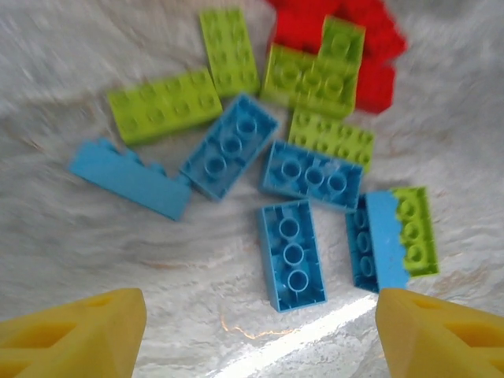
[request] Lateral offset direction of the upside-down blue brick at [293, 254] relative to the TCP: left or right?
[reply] right
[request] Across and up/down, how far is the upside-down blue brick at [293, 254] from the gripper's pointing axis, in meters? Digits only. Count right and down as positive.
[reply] [0.021, 0.049]
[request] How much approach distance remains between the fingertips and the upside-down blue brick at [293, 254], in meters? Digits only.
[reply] 0.090
